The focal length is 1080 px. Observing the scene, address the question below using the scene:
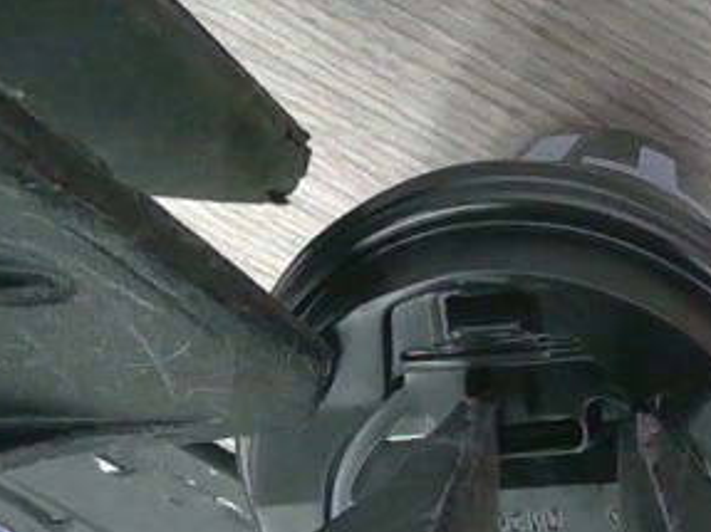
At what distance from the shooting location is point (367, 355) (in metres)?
0.151

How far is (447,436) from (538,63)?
0.399ft

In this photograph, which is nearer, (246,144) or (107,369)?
(107,369)

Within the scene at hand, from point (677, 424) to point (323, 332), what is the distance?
50 mm

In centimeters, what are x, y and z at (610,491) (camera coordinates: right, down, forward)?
(3.5, 3.1, 14.3)

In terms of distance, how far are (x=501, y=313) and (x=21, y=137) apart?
0.063 m

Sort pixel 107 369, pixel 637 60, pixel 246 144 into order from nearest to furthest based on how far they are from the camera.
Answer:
pixel 107 369, pixel 246 144, pixel 637 60

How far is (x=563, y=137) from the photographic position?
22.8 centimetres

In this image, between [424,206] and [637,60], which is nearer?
[424,206]

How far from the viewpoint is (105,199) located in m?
0.120

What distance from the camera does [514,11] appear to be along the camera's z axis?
22.9 cm

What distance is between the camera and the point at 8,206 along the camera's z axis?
0.116 metres

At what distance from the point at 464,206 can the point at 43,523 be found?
8.73 inches

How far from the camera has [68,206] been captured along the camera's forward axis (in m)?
0.117

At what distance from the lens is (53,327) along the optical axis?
127mm

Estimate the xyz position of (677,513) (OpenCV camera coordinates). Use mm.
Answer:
(31, 24, 99)

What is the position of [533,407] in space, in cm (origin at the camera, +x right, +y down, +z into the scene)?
(2.5, 1.9, 14.6)

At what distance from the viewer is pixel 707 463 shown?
138mm

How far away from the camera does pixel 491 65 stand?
0.235m

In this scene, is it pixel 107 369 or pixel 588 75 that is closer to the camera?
pixel 107 369

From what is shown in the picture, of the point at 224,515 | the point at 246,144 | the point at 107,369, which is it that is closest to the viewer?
the point at 107,369

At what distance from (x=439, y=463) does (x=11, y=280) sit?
0.162 ft

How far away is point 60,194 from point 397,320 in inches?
1.97
